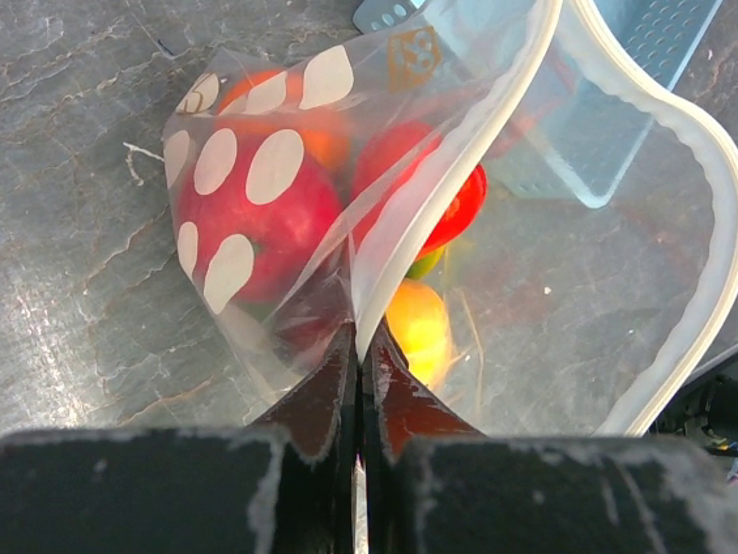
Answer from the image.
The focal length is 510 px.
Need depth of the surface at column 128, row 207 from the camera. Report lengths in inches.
The depth is 11.4 inches.
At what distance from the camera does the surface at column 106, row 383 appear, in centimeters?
I'd estimate 29.3 centimeters.
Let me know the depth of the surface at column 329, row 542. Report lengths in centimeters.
I'd estimate 6.1 centimeters.
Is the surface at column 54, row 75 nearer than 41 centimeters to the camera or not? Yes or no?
yes
